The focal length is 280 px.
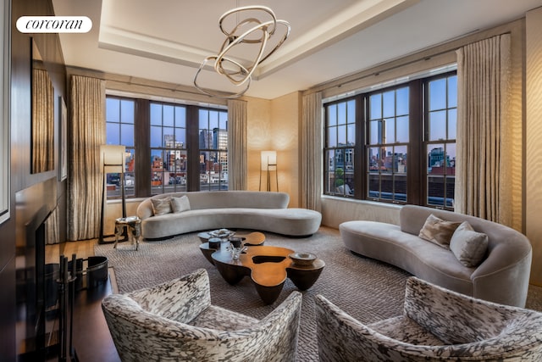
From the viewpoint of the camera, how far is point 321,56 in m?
4.32

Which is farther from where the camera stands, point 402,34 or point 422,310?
point 402,34

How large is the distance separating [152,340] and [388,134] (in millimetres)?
4952

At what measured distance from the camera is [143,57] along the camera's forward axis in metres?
4.34

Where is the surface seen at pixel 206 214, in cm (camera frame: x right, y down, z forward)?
(-124, 65, 531)

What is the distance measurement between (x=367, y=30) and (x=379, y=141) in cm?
217

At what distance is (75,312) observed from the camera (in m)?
2.42

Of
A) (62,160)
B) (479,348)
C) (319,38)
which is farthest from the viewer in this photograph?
(319,38)

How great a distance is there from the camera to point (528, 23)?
3064 millimetres

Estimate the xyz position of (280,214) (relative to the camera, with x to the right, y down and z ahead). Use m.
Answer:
(0.18, 0.62, 5.21)

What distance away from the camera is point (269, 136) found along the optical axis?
7.09m

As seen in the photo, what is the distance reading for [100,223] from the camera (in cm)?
490

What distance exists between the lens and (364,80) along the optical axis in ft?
16.4

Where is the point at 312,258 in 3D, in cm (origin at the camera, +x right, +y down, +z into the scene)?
(42, 78, 282)

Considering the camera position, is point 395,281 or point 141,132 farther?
point 141,132

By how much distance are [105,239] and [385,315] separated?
4.66m

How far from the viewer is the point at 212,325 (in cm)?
158

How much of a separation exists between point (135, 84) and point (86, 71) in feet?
2.61

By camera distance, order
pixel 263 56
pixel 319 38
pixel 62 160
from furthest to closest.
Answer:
pixel 263 56 > pixel 319 38 > pixel 62 160

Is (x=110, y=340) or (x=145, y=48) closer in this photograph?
(x=110, y=340)

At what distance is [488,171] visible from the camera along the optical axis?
341cm

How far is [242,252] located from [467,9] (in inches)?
144

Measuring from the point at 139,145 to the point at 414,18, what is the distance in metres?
5.15
